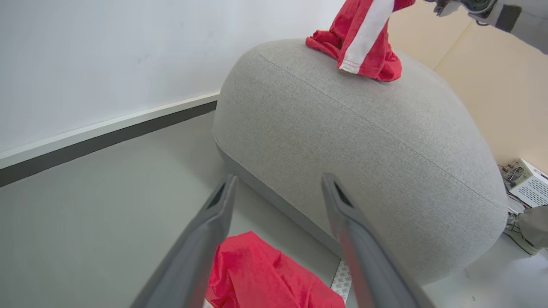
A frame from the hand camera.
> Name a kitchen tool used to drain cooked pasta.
A colander
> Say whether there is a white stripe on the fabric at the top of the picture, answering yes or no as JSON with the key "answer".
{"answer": "yes"}
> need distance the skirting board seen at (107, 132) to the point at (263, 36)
I'd say 569 millimetres.
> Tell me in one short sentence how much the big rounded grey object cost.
The photo doesn't show what it cost, so I can't tell.
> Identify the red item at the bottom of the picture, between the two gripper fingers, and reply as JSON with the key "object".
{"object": "cloth"}
